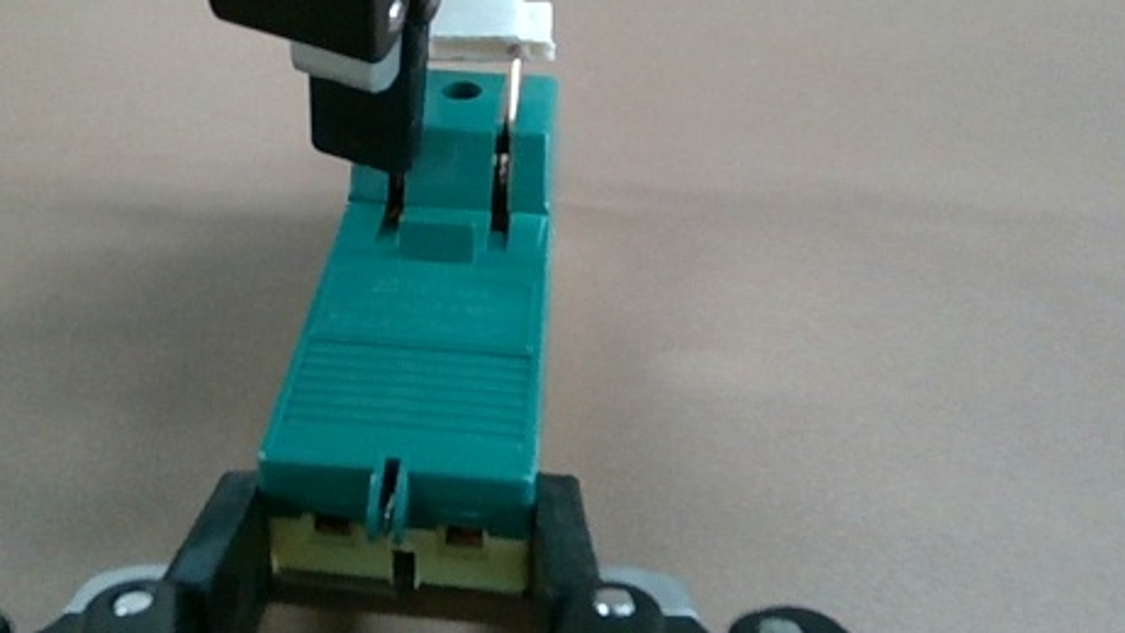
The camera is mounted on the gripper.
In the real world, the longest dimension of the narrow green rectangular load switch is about 9.0cm.
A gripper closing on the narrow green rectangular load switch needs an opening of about 4.2cm.
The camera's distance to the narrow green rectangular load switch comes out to 14.6cm.
